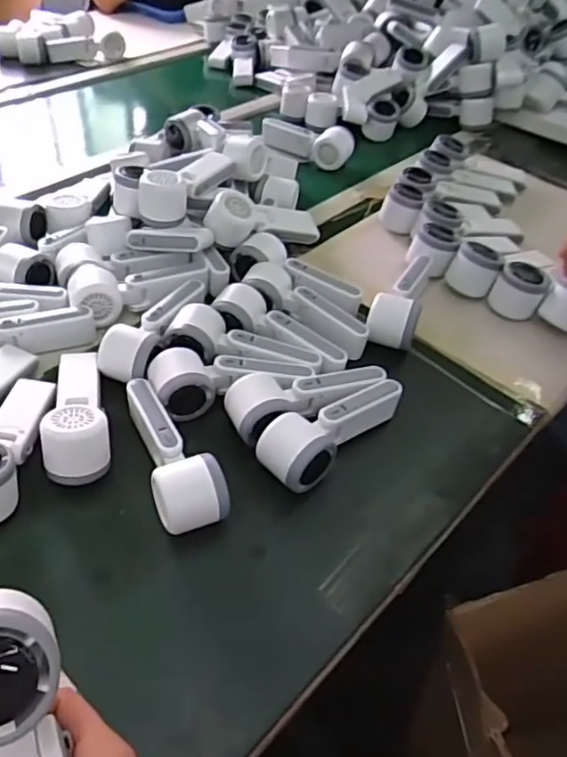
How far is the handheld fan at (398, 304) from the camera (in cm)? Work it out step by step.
Opposite edges: (418, 256), (391, 348)
True span across the line of sight ≈ 11.5 cm
Apparent span = √((418 - 391)² + (348 - 256)²) = 96 px
Focal length ≈ 630 px
Depth = focal length × true span / apparent span = 630 × 11.5 / 96 = 75.5 cm
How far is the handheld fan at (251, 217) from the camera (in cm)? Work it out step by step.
Opposite edges: (208, 209), (317, 241)
True span across the line of sight ≈ 14.7 cm
Apparent span = √((317 - 208)² + (241 - 209)²) = 114 px
Depth = focal length × true span / apparent span = 630 × 14.7 / 114 = 81.2 cm
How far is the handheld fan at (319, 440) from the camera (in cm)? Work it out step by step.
Opposite edges: (278, 480), (392, 379)
True span across the line of sight ≈ 14.8 cm
Apparent span = √((392 - 278)² + (480 - 379)²) = 152 px
Depth = focal length × true span / apparent span = 630 × 14.8 / 152 = 61.3 cm
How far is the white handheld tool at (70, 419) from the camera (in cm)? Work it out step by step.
Opposite edges: (66, 353), (79, 485)
True span across the line of sight ≈ 12.6 cm
Apparent span = √((79 - 66)² + (485 - 353)²) = 133 px
Depth = focal length × true span / apparent span = 630 × 12.6 / 133 = 59.7 cm
